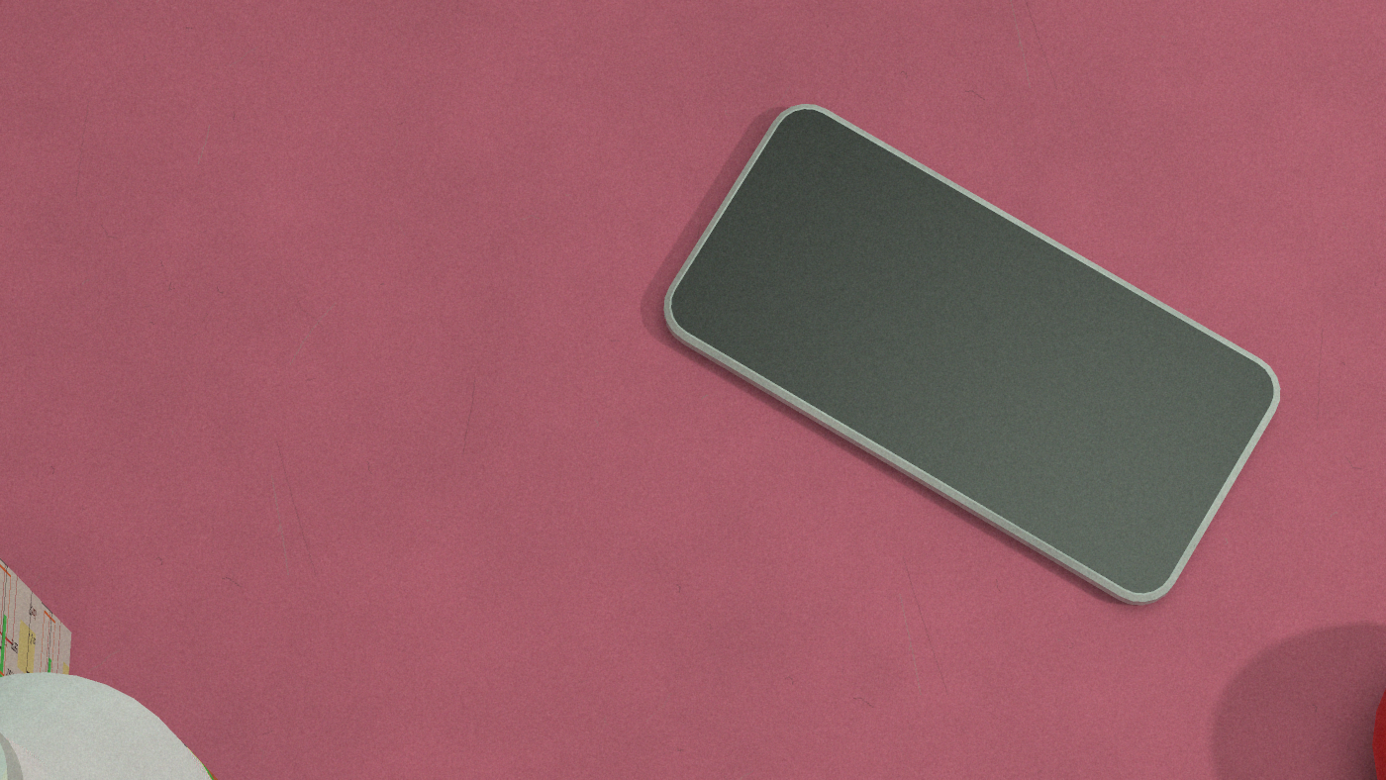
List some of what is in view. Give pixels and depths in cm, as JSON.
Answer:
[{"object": "phone", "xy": [972, 353], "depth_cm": 101.0}]

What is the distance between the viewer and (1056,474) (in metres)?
1.002

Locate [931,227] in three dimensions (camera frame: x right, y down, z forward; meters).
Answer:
(0.063, -0.043, 1.018)

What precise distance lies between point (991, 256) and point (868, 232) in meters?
0.033

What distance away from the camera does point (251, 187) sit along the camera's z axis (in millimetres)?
1030

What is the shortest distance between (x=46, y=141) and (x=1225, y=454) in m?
0.327

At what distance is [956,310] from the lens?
1.013 m

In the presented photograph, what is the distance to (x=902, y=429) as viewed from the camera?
1005 millimetres

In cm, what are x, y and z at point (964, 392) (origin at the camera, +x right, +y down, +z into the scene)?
(7.2, 0.1, 100.7)

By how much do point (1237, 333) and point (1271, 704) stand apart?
0.100m

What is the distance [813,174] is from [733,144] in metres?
0.025

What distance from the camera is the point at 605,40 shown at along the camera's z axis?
1.039m

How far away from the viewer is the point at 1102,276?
101.5 cm

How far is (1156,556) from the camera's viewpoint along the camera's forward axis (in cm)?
99.7

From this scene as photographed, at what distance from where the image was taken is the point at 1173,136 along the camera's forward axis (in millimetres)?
1032
